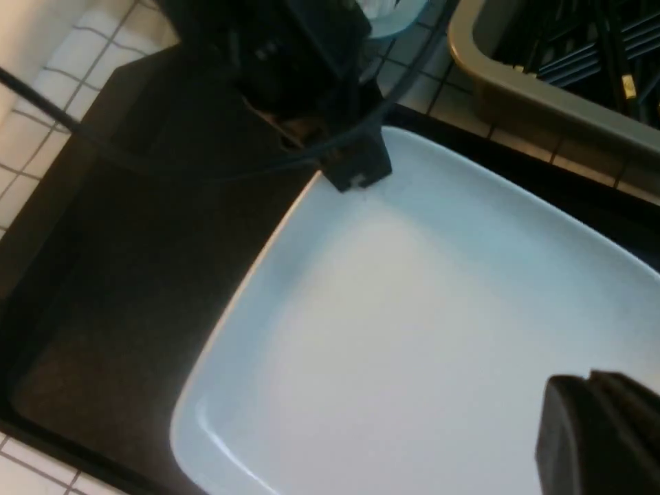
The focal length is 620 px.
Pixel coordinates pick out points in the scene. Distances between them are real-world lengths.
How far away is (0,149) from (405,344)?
0.310 metres

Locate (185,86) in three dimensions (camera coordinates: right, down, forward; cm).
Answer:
(-10.4, -11.6, 45.9)

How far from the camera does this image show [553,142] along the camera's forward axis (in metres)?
0.426

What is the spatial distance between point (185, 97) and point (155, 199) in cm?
8.1

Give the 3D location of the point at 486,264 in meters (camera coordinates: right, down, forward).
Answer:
(0.098, 0.011, 0.387)

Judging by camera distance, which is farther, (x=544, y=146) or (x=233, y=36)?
(x=544, y=146)

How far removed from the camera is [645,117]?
0.433 metres

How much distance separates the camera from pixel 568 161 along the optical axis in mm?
439

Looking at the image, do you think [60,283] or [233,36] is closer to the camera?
[233,36]

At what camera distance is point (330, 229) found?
389 millimetres

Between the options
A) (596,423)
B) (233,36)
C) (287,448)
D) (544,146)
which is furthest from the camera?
(544,146)

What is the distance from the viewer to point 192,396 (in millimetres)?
363

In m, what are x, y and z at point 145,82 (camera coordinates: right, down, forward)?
(-0.125, -0.112, 0.432)

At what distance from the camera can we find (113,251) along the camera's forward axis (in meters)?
0.418

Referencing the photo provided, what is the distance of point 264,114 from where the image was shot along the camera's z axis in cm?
29.3

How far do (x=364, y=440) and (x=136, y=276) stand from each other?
0.588ft

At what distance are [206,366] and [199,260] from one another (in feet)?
0.263

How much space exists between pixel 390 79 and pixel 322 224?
0.149 metres

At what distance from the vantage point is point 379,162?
353 mm

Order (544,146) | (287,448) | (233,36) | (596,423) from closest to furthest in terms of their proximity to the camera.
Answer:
(596,423) < (233,36) < (287,448) < (544,146)

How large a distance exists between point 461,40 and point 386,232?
124 mm

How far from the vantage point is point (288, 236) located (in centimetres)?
37.3

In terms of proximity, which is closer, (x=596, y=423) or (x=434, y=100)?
(x=596, y=423)
